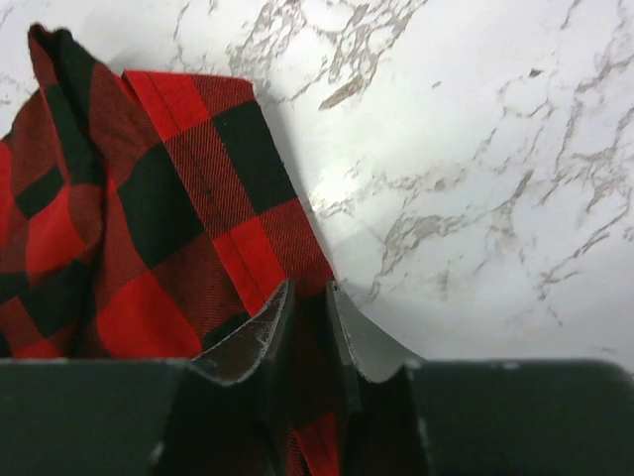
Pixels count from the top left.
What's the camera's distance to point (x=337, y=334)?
0.095 metres
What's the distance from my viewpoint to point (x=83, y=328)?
0.171 metres
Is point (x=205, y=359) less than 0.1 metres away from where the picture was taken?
yes
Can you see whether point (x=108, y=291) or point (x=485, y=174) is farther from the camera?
point (x=108, y=291)
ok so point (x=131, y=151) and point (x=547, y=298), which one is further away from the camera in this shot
point (x=131, y=151)
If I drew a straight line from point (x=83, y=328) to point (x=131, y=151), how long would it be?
0.082 metres
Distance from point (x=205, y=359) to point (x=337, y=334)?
0.032 metres
